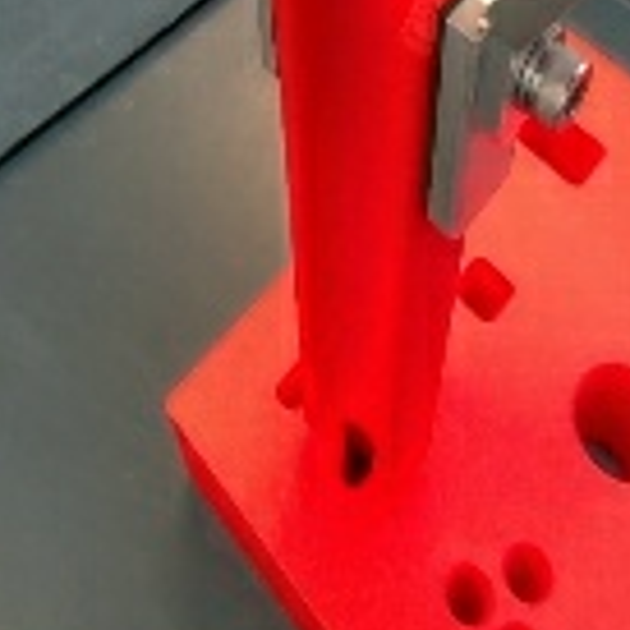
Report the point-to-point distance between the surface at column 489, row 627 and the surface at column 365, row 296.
About 10.6 cm

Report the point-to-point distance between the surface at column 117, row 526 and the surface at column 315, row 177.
About 18.3 cm

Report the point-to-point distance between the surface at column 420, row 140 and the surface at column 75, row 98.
About 30.5 cm

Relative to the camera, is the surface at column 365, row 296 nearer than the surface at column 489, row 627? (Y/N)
Y

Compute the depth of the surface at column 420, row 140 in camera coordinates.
About 13.0 cm

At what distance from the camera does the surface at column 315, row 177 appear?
About 15.4 cm

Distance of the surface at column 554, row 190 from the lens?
About 29.5 cm

